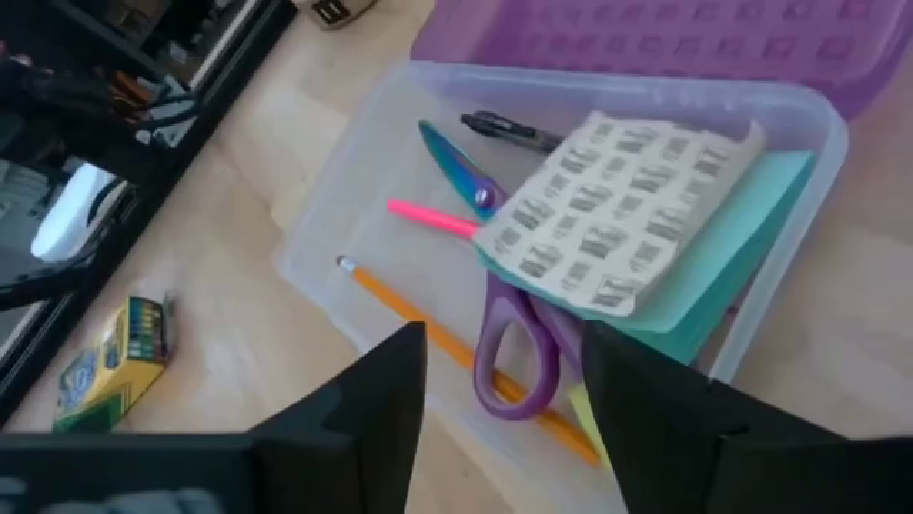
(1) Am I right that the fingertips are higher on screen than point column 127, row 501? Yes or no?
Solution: yes
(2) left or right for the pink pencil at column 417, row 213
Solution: left
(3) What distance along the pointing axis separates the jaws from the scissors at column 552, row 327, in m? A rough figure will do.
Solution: 0.04 m
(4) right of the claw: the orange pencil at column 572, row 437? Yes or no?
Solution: yes
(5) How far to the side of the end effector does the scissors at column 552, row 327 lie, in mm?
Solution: right: 21 mm
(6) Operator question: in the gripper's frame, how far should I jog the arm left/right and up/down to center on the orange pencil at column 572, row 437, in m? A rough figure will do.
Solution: right: 0.03 m, then down: 0.05 m
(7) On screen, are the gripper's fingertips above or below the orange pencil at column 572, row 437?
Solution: above
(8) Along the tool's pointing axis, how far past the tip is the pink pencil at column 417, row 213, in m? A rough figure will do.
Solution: 0.13 m
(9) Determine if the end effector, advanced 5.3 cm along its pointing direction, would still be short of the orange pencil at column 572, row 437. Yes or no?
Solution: no
